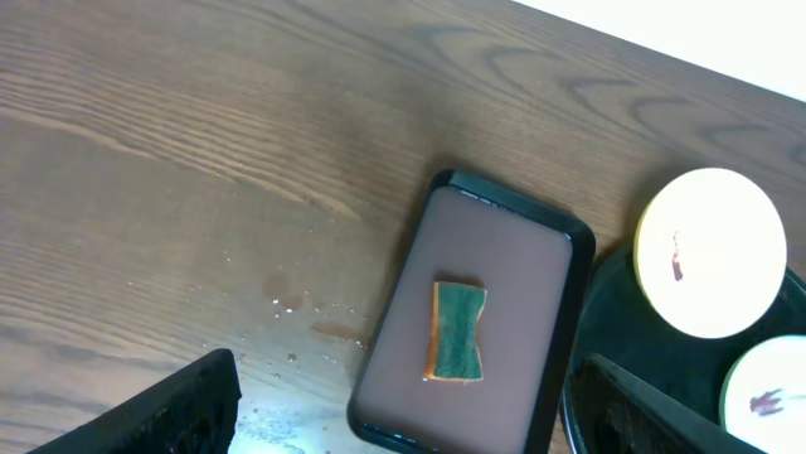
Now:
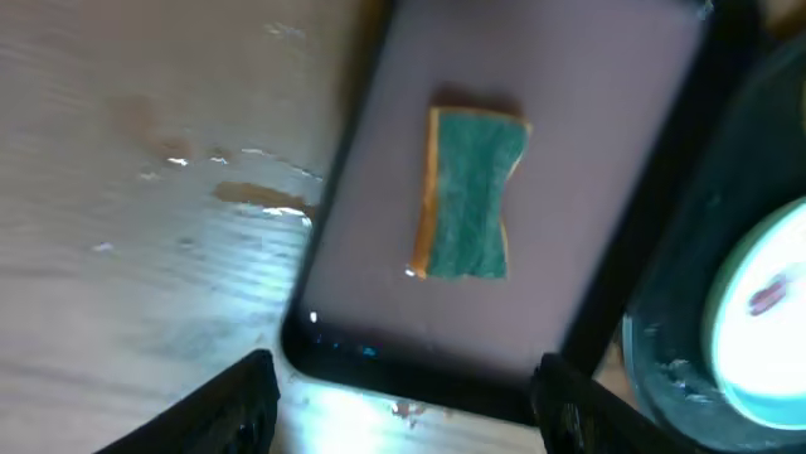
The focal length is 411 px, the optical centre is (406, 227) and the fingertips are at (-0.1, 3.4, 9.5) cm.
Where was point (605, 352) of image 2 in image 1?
[551, 430]
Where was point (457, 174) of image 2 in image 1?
[449, 316]
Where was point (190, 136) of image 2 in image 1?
[305, 295]
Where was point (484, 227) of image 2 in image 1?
[465, 346]
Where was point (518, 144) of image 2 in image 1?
[480, 300]
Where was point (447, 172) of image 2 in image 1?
[443, 314]
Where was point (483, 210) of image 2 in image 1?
[464, 336]
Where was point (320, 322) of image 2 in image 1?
[370, 413]
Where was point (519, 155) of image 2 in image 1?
[482, 306]
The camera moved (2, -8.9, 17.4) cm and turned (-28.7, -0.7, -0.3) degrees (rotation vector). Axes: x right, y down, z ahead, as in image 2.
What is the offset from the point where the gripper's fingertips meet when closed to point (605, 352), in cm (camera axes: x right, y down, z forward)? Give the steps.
Same point in image 1: (551, 430)
Lens distortion: small
Without the rotation = (551, 430) rotated by (28.7, 0.7, 0.3) degrees = (541, 211)
Parallax in y = 211 − 352 = -141 px
Pixels from centre = 211 − 227 = -16 px
Depth = (focal length × move down − pixels from centre × move ahead) ÷ parallax = (411 × (-8.9) − (-16) × 17.4) ÷ (-141) = (-3657.9 − (-278.4)) ÷ (-141) = -3379.5 ÷ (-141) = 24.0 cm
Right of the camera = (x − centre x) × depth ÷ focal length = (605 − 406) × 24.0 ÷ 411 = 11.6 cm
Down from the camera = (y − centre y) × depth ÷ focal length = (352 − 227) × 24.0 ÷ 411 = 7.3 cm
From the fingertips = (right, down, depth) − fingertips = (11.6, 7.3, 24.0) − (-0.1, 3.4, 9.5) = (11.7, 3.9, 14.5) cm
Would closing now pinch that exact spot? no
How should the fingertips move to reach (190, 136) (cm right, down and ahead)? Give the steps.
Same point in image 1: (305, 295)
Lens distortion: small
Without the rotation = (305, 295) rotated by (28.7, 0.7, 0.3) degrees = (306, 83)
Parallax in x = 306 − 190 = 116 px
Pixels from centre = 306 − 406 = -100 px
Depth = (focal length × move right − pixels from centre × move ahead) ÷ parallax = (411 × 2 − (-100) × 17.4) ÷ 116 = (822 − (-1740)) ÷ 116 = 2562 ÷ 116 = 22.1 cm
Right of the camera = (x − centre x) × depth ÷ focal length = (190 − 406) × 22.1 ÷ 411 = -11.6 cm
Down from the camera = (y − centre y) × depth ÷ focal length = (136 − 227) × 22.1 ÷ 411 = -4.9 cm
From the fingertips = (right, down, depth) − fingertips = (-11.6, -4.9, 22.1) − (-0.1, 3.4, 9.5) = (-11.5, -8.3, 12.6) cm
Would closing now pinch that exact spot? no
